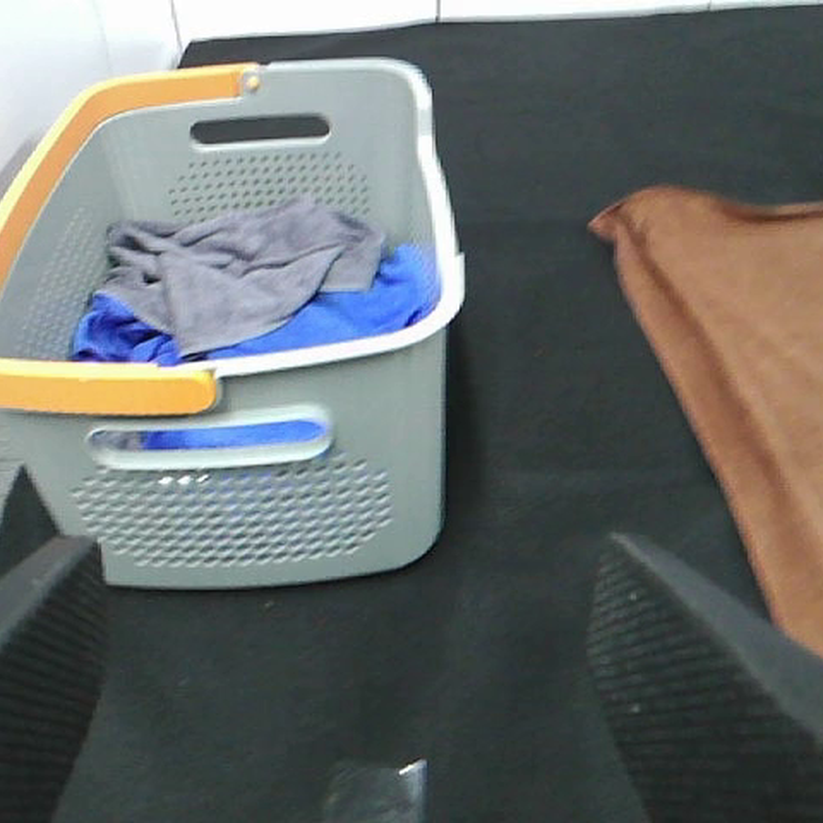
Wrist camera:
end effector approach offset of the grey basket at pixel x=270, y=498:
29.8 centimeters
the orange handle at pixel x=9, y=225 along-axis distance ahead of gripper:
40.3 centimeters
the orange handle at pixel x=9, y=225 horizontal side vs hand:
left
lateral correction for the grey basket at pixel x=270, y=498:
left 3.8 centimeters
